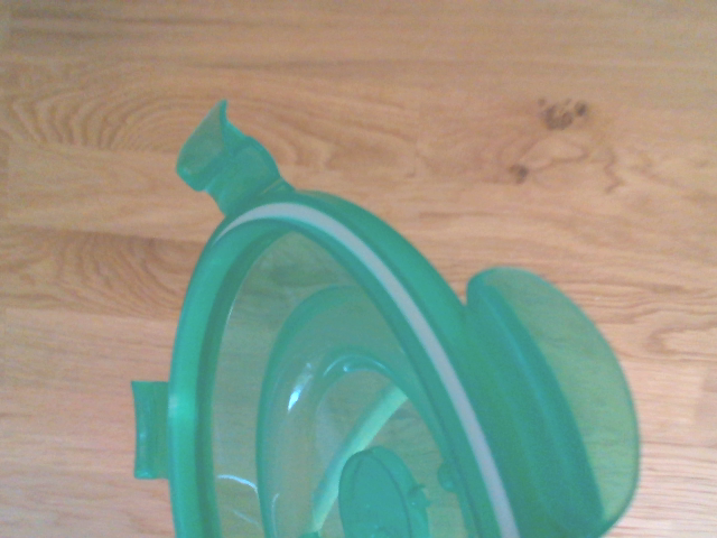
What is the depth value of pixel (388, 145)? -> 0.410m
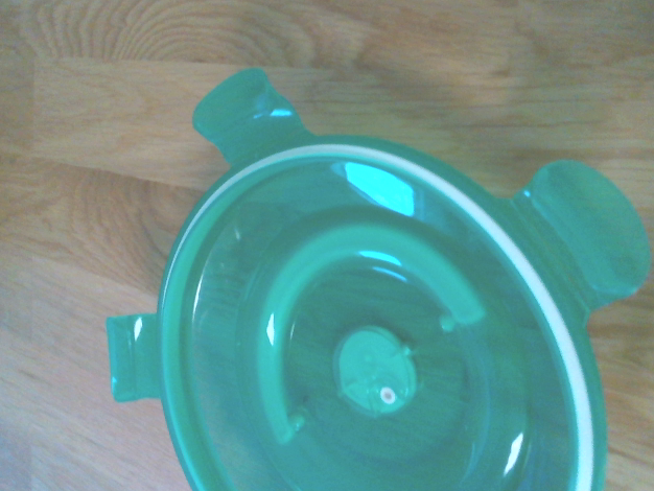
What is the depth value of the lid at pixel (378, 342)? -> 0.215m
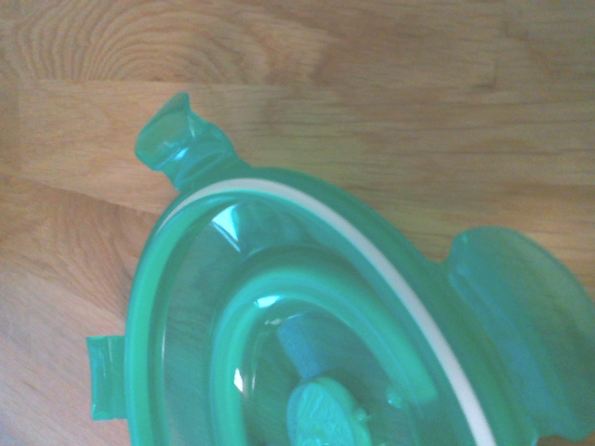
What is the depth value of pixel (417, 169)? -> 0.145m
